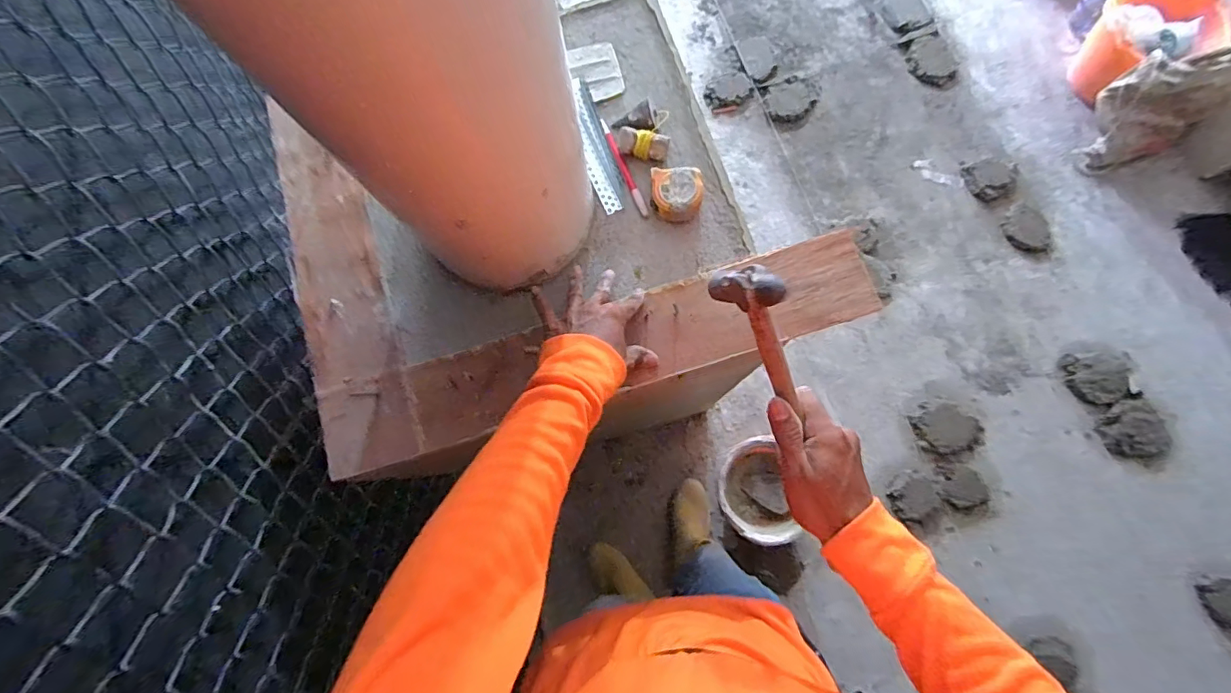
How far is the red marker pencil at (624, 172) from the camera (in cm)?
66.2
